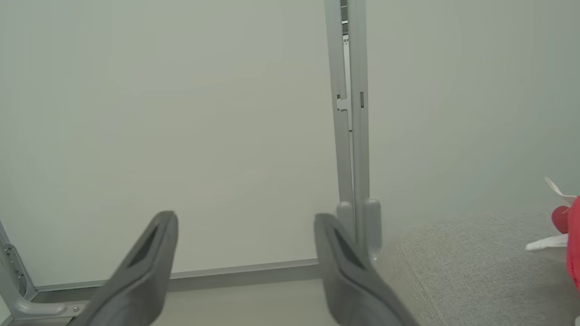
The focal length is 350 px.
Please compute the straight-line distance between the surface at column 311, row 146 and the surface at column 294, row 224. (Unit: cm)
21.0cm
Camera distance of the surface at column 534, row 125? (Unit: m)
0.855m
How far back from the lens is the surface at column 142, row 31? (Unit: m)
0.749m
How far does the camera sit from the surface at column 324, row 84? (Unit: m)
0.814m
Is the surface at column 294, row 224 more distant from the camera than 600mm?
yes
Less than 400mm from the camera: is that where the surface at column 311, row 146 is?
no
